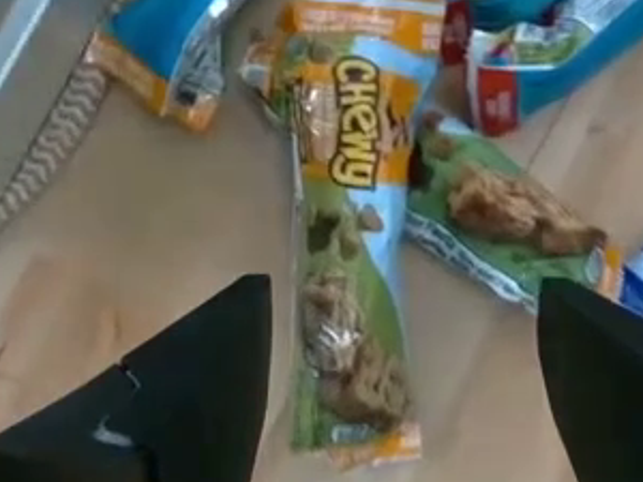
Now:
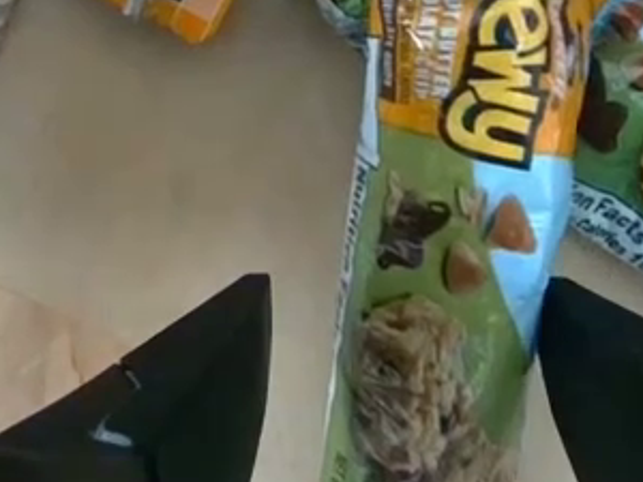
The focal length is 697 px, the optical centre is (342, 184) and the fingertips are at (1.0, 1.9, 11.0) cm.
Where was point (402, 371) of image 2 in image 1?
[326, 310]
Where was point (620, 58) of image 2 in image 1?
[428, 141]
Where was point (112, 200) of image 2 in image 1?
[146, 220]
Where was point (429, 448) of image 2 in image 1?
[347, 354]
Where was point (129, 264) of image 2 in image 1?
[154, 258]
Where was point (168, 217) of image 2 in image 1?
[180, 226]
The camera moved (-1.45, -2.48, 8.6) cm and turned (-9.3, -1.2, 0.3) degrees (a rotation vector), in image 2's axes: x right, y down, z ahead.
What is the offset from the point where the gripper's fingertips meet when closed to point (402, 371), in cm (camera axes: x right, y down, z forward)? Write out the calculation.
Same point in image 1: (326, 310)
Lens distortion: small
With the camera's turn undone = (326, 310) rotated by (9.3, 1.2, -0.3) degrees = (341, 196)
Parallax in y = 196 - 371 = -175 px
Pixels from centre = 196 - 184 = 12 px
Depth = (focal length * move down - pixels from centre * move ahead) / parallax = (697 * (-2.48) - 12 * 8.6) / (-175) = (-1728.56 - 103.2) / (-175) = -1831.76 / (-175) = 10.5 cm
Right of the camera = (x - centre x) * depth / focal length = (402 - 342) * 10.5 / 697 = 0.9 cm
Down from the camera = (y - centre y) * depth / focal length = (371 - 184) * 10.5 / 697 = 2.8 cm
Offset = (right, down, depth) - fingertips = (0.9, 2.8, 10.5) - (1.0, 1.9, 11.0) = (-0.1, 0.9, -0.5) cm
Is that point where the fingertips would close? yes
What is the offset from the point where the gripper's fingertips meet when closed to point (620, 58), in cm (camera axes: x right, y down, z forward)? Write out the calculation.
Same point in image 1: (428, 141)
Lens distortion: small
With the camera's turn undone = (428, 141) rotated by (9.3, 1.2, -0.3) degrees = (445, 24)
Parallax in x = 445 - 620 = -175 px
Pixels from centre = 445 - 342 = 103 px
Depth = (focal length * move right - pixels from centre * move ahead) / parallax = (697 * (-1.45) - 103 * 8.6) / (-175) = (-1010.65 - 885.8) / (-175) = -1896.45 / (-175) = 10.8 cm
Right of the camera = (x - centre x) * depth / focal length = (620 - 342) * 10.8 / 697 = 4.3 cm
Down from the camera = (y - centre y) * depth / focal length = (58 - 184) * 10.8 / 697 = -2.0 cm
Offset = (right, down, depth) - fingertips = (4.3, -2.0, 10.8) - (1.0, 1.9, 11.0) = (3.3, -3.9, -0.2) cm
Is that point where the fingertips would close? no
